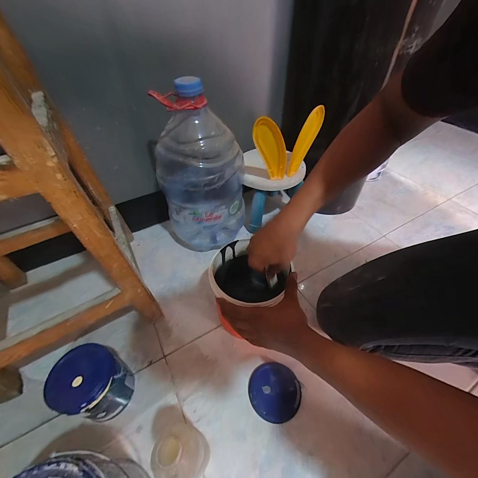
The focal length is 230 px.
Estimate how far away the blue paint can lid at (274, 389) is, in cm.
50.6
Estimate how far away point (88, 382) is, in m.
0.42
